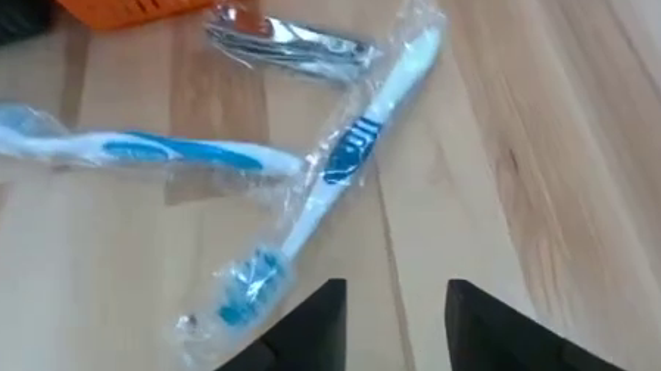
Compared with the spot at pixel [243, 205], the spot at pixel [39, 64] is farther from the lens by 59 millimeters.
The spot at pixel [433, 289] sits 163 millimeters from the camera.
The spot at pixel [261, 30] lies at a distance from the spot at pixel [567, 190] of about 152 millimeters.
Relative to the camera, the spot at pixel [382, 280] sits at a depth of 168 millimeters.
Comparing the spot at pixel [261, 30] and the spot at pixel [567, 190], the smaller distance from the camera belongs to the spot at pixel [567, 190].
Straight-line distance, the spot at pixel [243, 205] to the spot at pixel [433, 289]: 80 millimeters.
